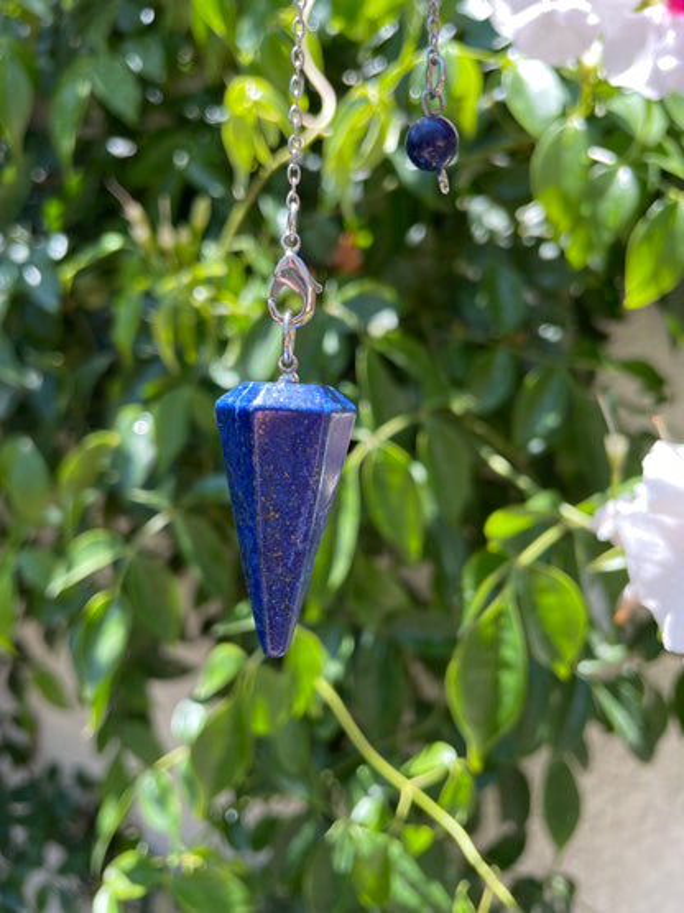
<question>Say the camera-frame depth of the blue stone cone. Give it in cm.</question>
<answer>22.6 centimeters.</answer>
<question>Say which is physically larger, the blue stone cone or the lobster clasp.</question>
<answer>The blue stone cone.</answer>
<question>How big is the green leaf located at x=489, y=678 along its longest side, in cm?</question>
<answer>3.5 centimeters.</answer>
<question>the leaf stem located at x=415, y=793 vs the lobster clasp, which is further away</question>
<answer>The leaf stem.</answer>
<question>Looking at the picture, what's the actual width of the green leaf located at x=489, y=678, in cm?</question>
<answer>1.5 centimeters.</answer>
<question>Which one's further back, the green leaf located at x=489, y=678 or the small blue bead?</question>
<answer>The green leaf.</answer>
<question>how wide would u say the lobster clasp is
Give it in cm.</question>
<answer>0.7 centimeters.</answer>
